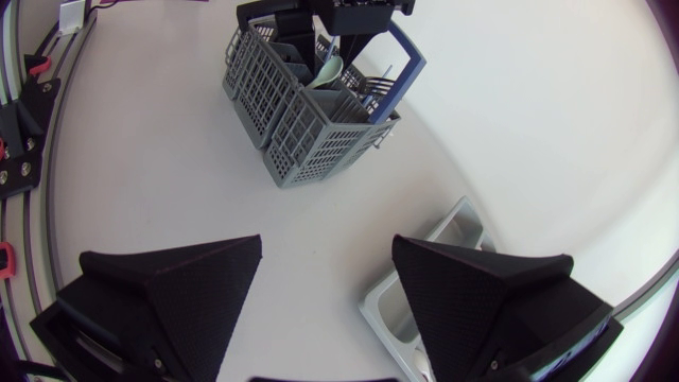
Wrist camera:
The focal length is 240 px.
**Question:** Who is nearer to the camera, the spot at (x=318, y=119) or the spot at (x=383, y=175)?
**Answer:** spot at (x=318, y=119)

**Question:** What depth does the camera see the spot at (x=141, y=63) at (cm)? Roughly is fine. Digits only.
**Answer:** 27

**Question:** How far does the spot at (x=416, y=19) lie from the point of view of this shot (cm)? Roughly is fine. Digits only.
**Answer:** 67

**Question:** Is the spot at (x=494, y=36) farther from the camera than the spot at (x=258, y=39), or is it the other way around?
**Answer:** spot at (x=494, y=36)

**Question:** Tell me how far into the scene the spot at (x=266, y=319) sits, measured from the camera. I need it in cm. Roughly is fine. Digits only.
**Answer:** 19

